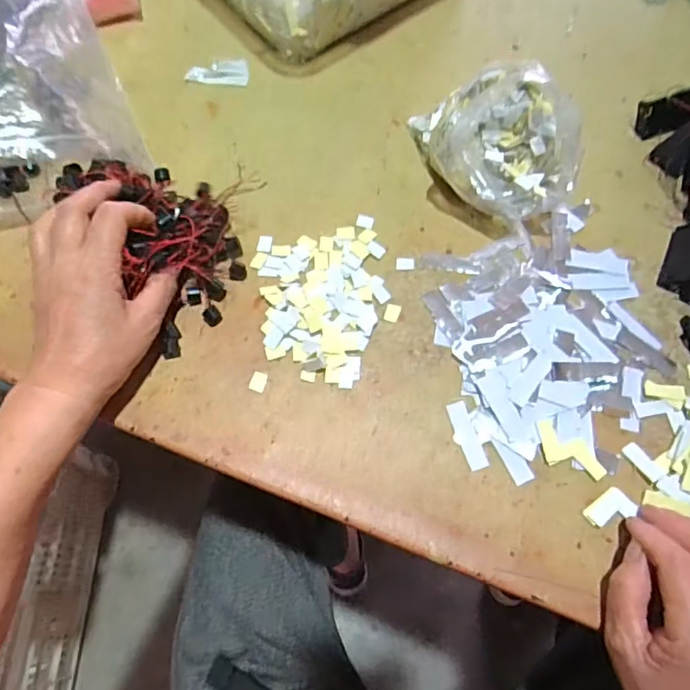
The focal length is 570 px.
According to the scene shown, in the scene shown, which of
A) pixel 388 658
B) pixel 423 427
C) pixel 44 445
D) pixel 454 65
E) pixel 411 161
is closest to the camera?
pixel 44 445

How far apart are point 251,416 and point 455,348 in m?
0.153

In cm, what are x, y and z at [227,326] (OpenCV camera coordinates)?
(-8.6, -1.3, 41.5)

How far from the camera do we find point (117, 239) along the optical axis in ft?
1.198

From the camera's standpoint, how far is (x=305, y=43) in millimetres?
508

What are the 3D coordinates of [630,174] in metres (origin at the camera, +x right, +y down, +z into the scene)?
(0.242, -0.144, 0.481)

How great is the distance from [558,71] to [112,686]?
1.113 meters

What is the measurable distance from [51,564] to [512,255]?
31.25 inches

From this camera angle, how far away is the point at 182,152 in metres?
0.472

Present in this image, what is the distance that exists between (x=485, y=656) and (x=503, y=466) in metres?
0.746

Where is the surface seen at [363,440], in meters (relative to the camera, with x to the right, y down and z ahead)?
(0.012, 0.064, 0.383)

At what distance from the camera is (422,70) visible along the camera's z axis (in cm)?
52.5

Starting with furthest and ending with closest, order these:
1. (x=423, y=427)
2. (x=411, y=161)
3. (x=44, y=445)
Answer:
(x=411, y=161)
(x=423, y=427)
(x=44, y=445)

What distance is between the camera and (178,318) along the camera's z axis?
41.4 cm

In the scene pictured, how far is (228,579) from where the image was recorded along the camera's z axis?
537mm

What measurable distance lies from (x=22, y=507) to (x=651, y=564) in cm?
35.8

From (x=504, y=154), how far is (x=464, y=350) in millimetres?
157

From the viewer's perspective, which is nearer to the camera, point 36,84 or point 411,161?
point 36,84

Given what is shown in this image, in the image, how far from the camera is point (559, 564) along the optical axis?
1.159 ft

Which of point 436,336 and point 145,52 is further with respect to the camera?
point 145,52

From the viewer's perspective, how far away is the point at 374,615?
1.001 meters

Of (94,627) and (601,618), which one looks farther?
(94,627)

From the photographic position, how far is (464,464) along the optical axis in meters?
0.379
